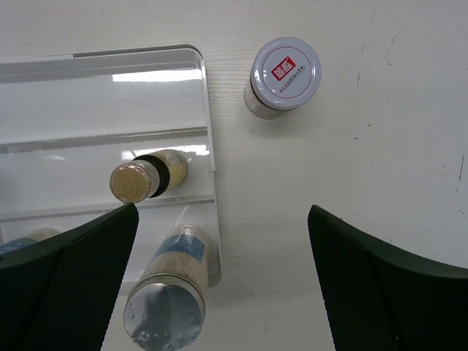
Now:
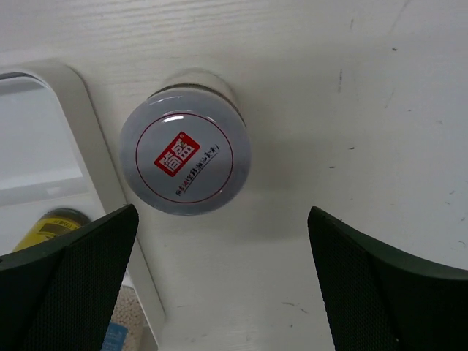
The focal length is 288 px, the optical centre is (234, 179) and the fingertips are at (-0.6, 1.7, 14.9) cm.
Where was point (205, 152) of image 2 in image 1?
[298, 69]
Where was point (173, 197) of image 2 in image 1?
[278, 93]
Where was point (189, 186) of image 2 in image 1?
[287, 87]
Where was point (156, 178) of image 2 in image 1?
[270, 80]
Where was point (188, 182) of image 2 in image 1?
[287, 85]
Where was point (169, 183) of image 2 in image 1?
[277, 85]
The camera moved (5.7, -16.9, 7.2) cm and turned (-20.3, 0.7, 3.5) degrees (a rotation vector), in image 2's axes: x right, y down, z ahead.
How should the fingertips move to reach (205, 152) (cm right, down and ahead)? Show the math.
In image 1: (298, 69)
Lens distortion: small
With the camera's turn undone = (298, 69) rotated by (20.3, -0.7, -3.5) degrees = (297, -78)
Shift in y = -78 - 152 = -230 px
Pixels from centre = -78 - 179 = -257 px
Depth = (focal length × move down - pixels from centre × move ahead) / shift = (288 × (-16.9) - (-257) × 7.2) / (-230) = (-4867.2 - (-1850.4)) / (-230) = -3016.8 / (-230) = 13.1 cm
Right of the camera = (x - centre x) × depth / focal length = (205 - 234) × 13.1 / 288 = -1.3 cm
Down from the camera = (y - centre y) × depth / focal length = (152 - 179) × 13.1 / 288 = -1.2 cm
Offset = (right, down, depth) - fingertips = (-1.3, -1.2, 13.1) - (-0.6, 1.7, 14.9) = (-0.7, -2.9, -1.8) cm
If I closed now, would that point be between the fingertips? no
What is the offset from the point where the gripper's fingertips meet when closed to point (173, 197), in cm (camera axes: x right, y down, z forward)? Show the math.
In image 1: (278, 93)
Lens distortion: small
With the camera's turn undone = (278, 93) rotated by (20.3, -0.7, -3.5) degrees = (273, -40)
Shift in y = -40 - 197 = -237 px
Pixels from centre = -40 - 179 = -219 px
Depth = (focal length × move down - pixels from centre × move ahead) / shift = (288 × (-16.9) - (-219) × 7.2) / (-237) = (-4867.2 - (-1576.8)) / (-237) = -3290.4 / (-237) = 13.9 cm
Right of the camera = (x - centre x) × depth / focal length = (173 - 234) × 13.9 / 288 = -2.9 cm
Down from the camera = (y - centre y) × depth / focal length = (197 - 179) × 13.9 / 288 = 0.9 cm
Offset = (right, down, depth) - fingertips = (-2.9, 0.9, 13.9) - (-0.6, 1.7, 14.9) = (-2.3, -0.8, -1.0) cm
If I closed now, would that point be between the fingertips? maybe
